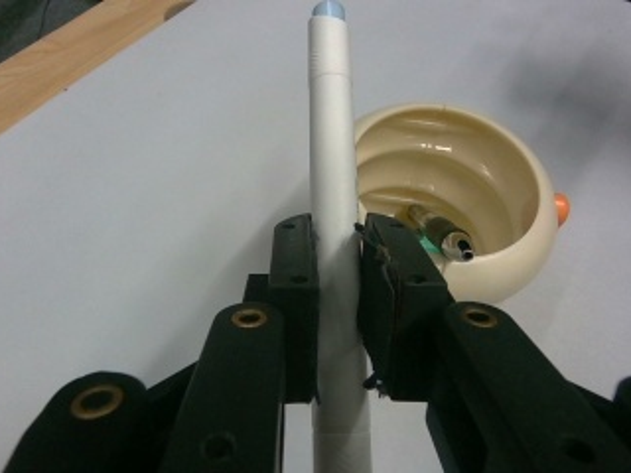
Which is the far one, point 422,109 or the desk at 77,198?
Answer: The desk at 77,198.
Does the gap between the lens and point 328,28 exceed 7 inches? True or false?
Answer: False.
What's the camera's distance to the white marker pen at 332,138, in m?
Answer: 0.097 metres.
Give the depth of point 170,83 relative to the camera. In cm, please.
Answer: 33.7 centimetres.
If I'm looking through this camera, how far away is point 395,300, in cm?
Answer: 7.7 centimetres.
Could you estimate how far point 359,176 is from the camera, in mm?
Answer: 233 millimetres.
